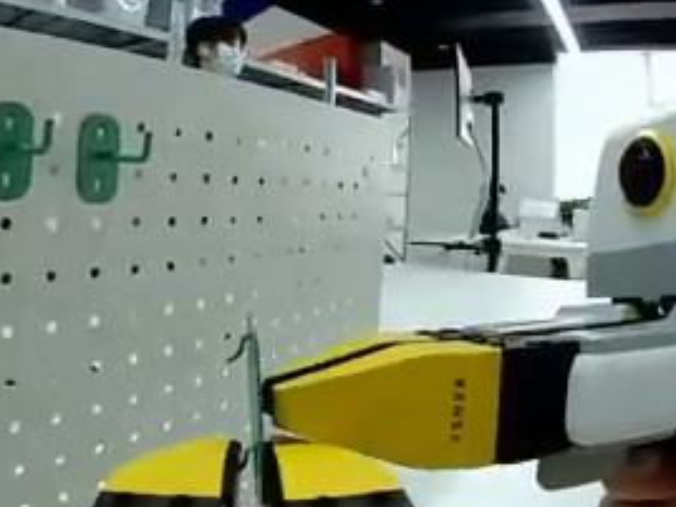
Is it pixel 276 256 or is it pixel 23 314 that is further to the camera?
pixel 276 256

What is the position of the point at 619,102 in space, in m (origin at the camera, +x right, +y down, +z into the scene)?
(2.930, -1.408, 4.752)

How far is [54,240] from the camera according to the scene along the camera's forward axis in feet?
0.754

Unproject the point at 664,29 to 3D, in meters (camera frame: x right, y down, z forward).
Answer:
(3.390, -2.048, 4.275)

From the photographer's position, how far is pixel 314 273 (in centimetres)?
42.5

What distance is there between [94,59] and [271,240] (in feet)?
0.594

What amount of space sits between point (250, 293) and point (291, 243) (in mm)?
54

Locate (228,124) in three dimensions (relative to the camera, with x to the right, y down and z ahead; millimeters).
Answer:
(-68, -80, 323)

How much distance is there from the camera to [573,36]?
4.487m

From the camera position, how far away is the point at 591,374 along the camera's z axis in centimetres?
10.7

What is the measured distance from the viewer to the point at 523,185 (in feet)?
16.834

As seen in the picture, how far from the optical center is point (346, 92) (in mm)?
3792

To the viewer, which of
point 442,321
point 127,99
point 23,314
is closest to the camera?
point 23,314

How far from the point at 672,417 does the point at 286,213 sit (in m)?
0.313

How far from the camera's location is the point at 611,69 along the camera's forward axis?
4794 mm

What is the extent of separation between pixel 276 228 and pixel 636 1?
16.875 ft

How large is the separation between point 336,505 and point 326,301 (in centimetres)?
36.6

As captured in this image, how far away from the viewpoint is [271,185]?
36.7 centimetres

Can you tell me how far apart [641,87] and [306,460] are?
18.911 feet

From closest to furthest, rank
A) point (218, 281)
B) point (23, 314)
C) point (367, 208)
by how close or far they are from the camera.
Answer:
point (23, 314) → point (218, 281) → point (367, 208)

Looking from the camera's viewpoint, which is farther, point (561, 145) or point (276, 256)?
point (561, 145)

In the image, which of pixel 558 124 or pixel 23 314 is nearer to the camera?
pixel 23 314

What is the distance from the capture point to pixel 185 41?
7.932 feet
